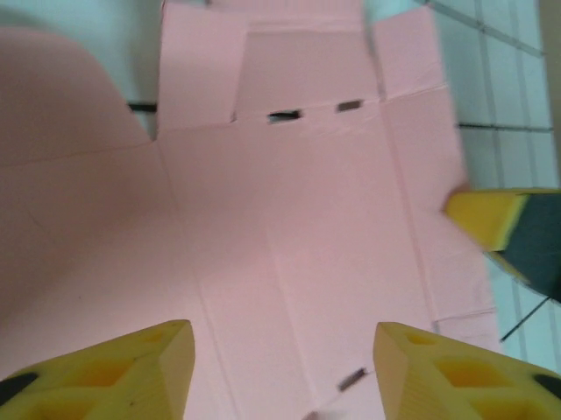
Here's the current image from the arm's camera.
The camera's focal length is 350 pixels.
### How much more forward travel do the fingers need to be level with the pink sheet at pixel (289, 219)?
around 86 millimeters

